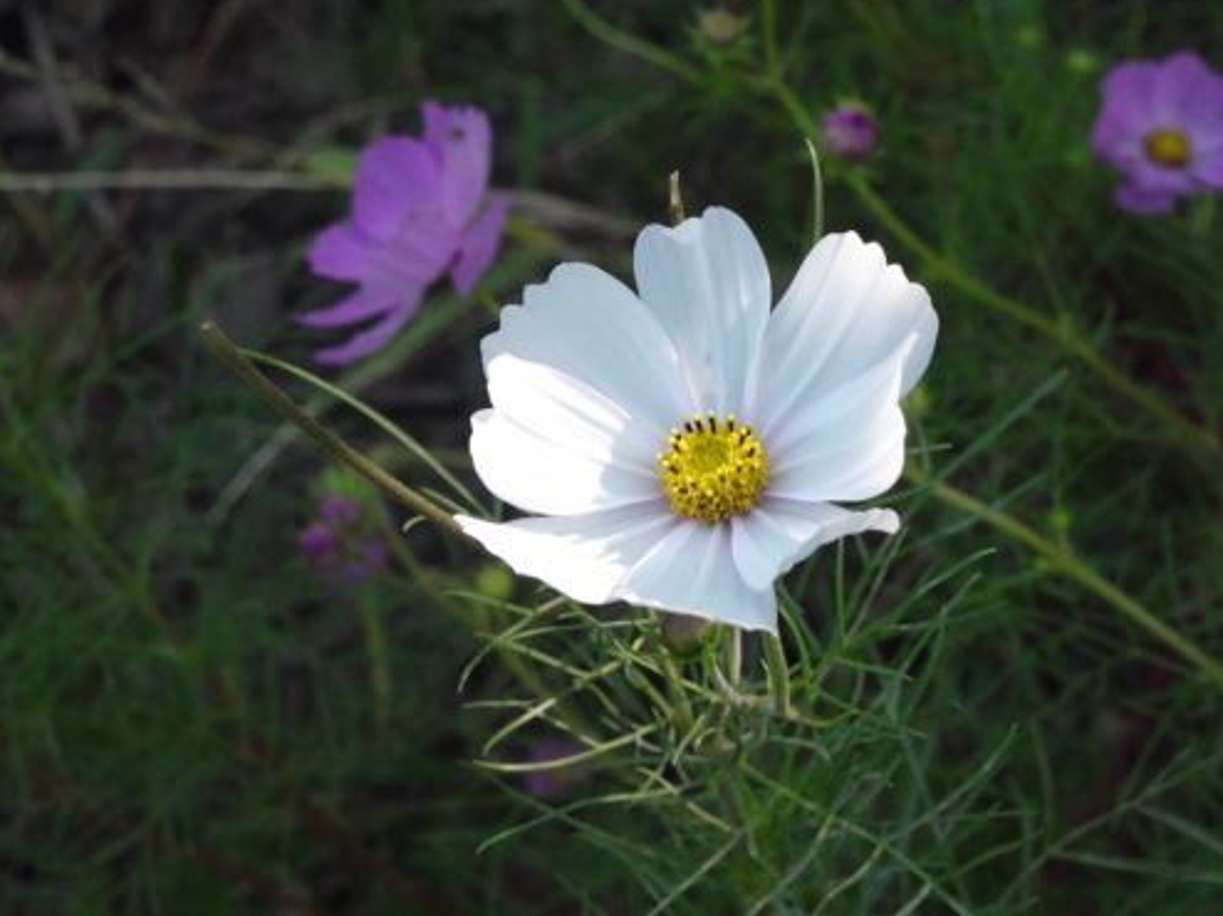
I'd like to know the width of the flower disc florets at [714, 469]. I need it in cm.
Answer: 1.6 centimetres
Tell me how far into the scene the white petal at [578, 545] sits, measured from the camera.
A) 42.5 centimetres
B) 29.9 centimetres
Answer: A
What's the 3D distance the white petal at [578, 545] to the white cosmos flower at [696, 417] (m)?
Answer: 0.031 metres
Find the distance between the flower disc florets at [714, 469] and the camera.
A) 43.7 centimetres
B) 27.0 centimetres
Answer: A
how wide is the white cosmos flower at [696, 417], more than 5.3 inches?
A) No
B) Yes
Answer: A
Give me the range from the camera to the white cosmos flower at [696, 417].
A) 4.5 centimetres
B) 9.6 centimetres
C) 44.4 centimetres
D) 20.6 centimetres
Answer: C
